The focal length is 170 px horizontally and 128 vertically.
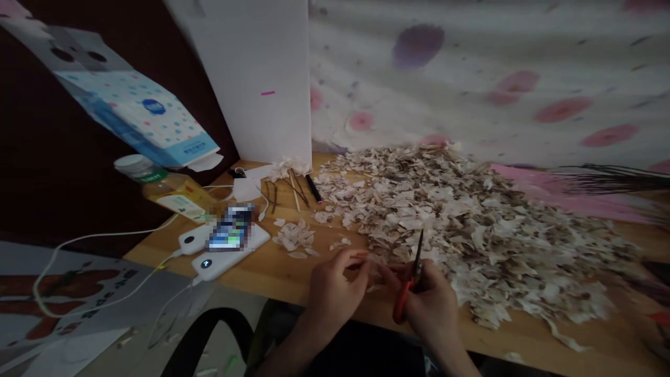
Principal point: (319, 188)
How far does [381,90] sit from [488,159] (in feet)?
1.48

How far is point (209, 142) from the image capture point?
1.340 feet

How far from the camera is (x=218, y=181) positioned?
54.8cm

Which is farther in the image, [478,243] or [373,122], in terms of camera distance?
[373,122]

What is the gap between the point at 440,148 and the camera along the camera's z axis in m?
0.53

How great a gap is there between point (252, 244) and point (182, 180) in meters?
0.23

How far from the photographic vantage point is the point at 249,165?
60.3 centimetres

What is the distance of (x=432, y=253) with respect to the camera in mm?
313

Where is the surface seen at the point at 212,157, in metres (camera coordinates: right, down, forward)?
(-0.275, -0.107, 0.424)

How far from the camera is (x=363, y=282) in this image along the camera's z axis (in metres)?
0.22

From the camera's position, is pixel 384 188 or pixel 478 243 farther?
pixel 384 188

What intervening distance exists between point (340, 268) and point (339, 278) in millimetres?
13

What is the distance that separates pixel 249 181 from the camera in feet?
1.73

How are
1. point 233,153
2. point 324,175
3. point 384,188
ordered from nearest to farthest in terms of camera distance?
point 384,188 → point 324,175 → point 233,153

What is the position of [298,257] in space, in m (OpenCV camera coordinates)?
(-0.045, 0.192, 0.351)

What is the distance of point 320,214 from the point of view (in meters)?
0.42

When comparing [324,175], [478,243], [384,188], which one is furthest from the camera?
[324,175]

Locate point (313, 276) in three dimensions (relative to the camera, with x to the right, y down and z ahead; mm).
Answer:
(-10, 166, 237)

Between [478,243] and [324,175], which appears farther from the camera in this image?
[324,175]

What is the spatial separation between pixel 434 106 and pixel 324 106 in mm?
298

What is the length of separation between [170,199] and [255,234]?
0.19 m

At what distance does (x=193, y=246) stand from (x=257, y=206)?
0.576ft

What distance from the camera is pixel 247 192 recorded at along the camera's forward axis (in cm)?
49.5
